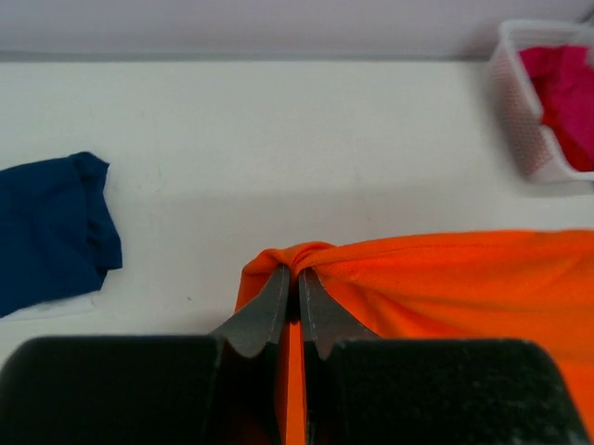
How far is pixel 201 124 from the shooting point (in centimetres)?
62.0

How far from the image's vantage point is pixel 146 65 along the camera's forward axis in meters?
0.643

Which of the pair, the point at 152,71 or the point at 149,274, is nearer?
the point at 149,274

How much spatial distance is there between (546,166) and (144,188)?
2.233 ft

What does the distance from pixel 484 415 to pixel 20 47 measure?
0.820 meters

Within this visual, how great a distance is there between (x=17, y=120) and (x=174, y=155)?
246 millimetres

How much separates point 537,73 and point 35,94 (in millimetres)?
941

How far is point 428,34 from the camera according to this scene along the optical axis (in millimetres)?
732

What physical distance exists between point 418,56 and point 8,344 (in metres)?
0.871

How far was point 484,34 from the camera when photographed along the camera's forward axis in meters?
0.760

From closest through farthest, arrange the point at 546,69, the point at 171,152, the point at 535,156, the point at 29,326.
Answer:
the point at 29,326 < the point at 171,152 < the point at 535,156 < the point at 546,69

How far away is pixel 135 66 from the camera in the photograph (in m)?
0.638

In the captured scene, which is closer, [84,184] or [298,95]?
[84,184]

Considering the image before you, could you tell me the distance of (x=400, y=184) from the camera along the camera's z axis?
0.650 metres

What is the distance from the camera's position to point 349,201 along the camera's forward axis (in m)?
0.620

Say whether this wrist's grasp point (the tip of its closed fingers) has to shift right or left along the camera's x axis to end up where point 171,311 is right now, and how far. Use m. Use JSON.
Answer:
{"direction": "left", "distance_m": 0.179}

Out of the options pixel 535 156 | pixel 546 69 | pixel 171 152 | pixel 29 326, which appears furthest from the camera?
pixel 546 69

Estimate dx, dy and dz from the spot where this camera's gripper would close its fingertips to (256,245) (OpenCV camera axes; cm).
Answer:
(-6.4, 0.9, 41.5)

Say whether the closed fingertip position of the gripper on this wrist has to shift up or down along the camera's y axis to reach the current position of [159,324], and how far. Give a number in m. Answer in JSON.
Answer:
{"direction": "down", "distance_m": 0.116}

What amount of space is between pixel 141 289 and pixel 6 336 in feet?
0.561

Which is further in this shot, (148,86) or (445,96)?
(445,96)

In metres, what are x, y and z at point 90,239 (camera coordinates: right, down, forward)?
(-0.279, 0.015, 0.482)

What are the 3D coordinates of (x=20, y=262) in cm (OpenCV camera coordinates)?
(-34.1, 4.2, 44.1)

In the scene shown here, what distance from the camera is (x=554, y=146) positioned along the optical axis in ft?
2.003

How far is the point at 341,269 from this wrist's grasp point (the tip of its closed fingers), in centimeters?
2.3

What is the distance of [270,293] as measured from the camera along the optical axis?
0.349ft

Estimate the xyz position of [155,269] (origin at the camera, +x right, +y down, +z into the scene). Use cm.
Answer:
(-20.8, 5.9, 52.6)
